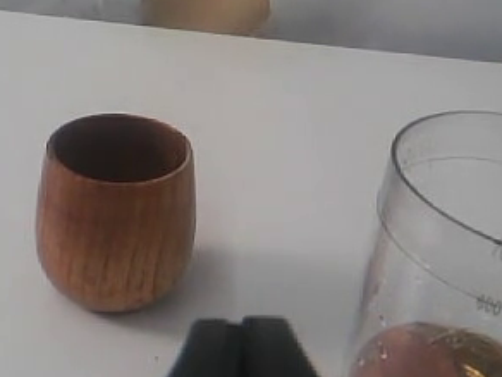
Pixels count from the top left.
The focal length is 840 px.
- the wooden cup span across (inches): 3
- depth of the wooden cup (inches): 13
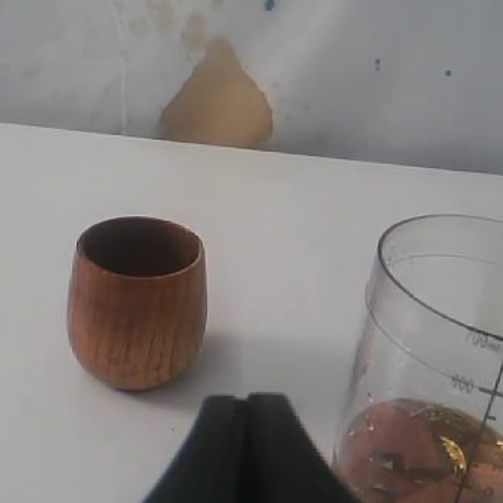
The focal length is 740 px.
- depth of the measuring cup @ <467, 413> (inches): 9
